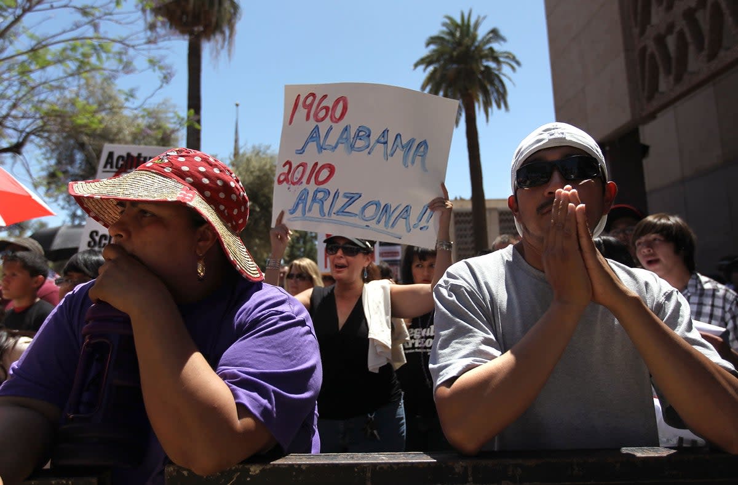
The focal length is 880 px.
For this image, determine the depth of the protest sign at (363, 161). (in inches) 128.0 in
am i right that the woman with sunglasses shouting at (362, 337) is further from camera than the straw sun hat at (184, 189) yes
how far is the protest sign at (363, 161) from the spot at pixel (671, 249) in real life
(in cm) 124.1 cm
